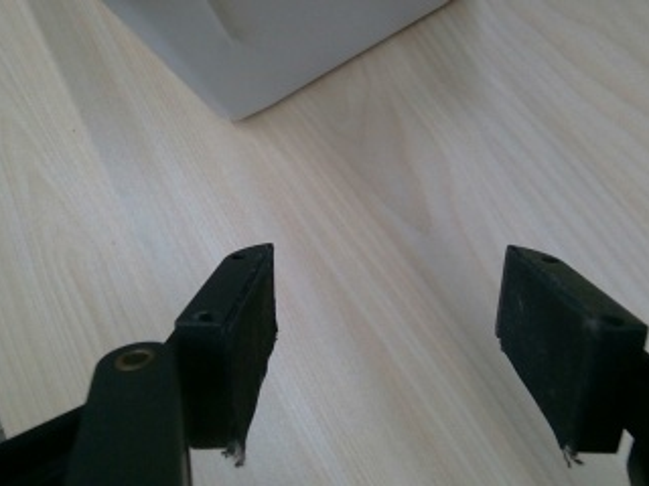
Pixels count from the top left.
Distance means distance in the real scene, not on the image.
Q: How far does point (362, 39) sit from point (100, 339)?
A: About 8.0 inches
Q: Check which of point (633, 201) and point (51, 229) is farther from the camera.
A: Point (51, 229)
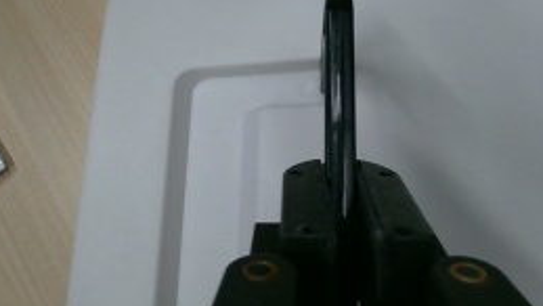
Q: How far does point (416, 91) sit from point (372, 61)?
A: About 0.7 inches
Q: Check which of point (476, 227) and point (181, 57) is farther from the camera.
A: Point (181, 57)
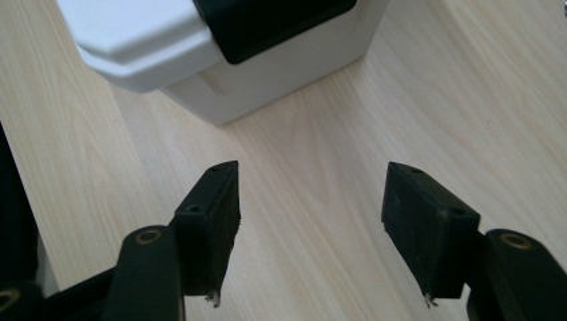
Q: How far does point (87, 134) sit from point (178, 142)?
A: About 3.5 inches
